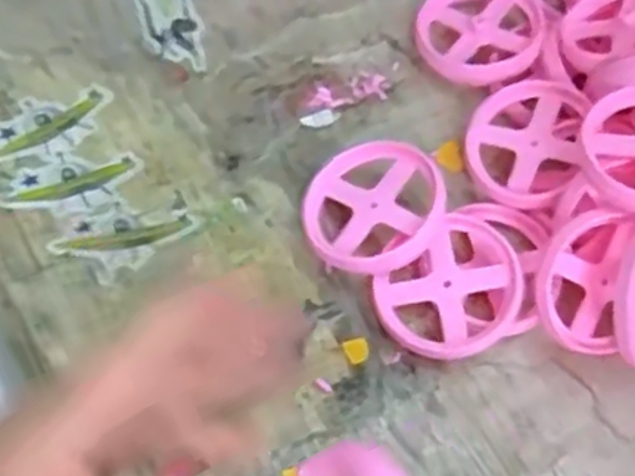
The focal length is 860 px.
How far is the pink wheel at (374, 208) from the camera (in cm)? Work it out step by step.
Opposite edges: (301, 208), (447, 208)
True size ≈ 6.5 cm
Size in pixels = 447 - 301 = 146 px
Depth = focal length × true size / size in pixels = 860 × 6.5 / 146 = 38.3 cm
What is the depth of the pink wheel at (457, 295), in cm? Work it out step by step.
Opposite edges: (398, 344), (511, 246)
True size ≈ 6.7 cm
Size in pixels = √((511 - 398)² + (344 - 246)²) = 150 px
Depth = focal length × true size / size in pixels = 860 × 6.7 / 150 = 38.4 cm
